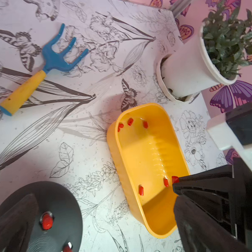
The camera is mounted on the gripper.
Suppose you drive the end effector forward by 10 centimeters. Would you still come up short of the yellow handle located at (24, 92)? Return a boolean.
true
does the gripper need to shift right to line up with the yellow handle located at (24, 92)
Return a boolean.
false
